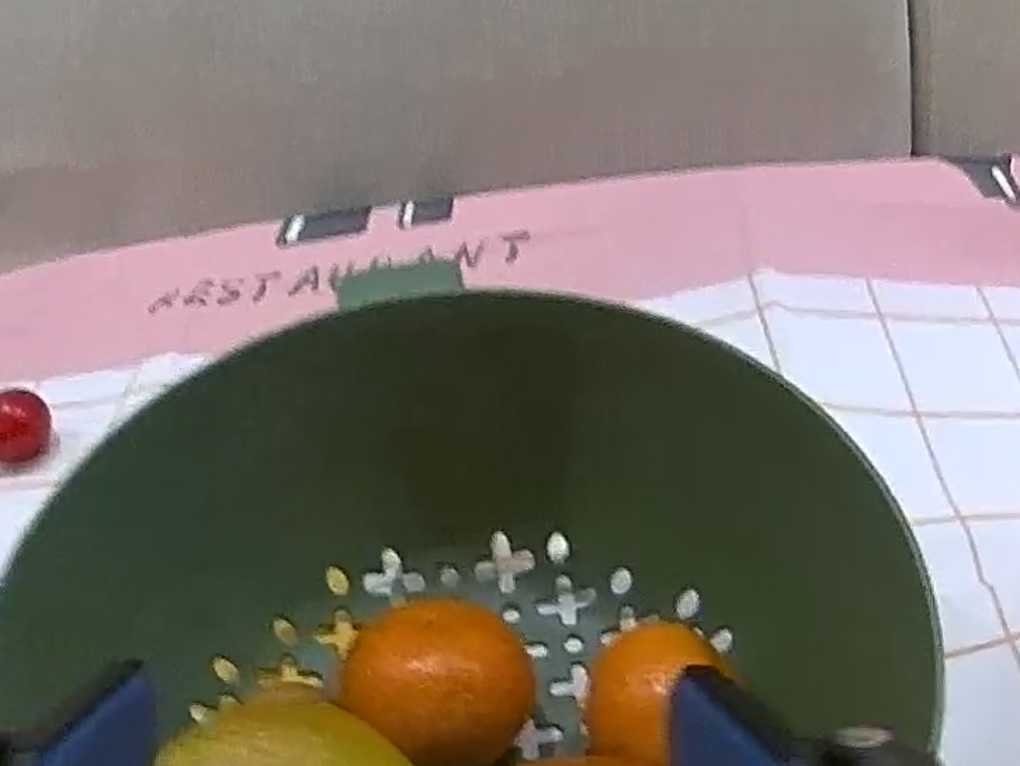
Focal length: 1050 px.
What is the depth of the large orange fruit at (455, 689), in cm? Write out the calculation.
Real size: about 4.5 cm
Opposite edges: (370, 620), (515, 738)
Apparent size = sqrt((515 - 370)^2 + (738 - 620)^2) = 187 px
Distance = focal length * real size / apparent size = 1050 * 4.5 / 187 = 25.3 cm
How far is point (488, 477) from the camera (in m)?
0.29
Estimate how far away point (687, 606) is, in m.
0.27
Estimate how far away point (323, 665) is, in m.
0.29
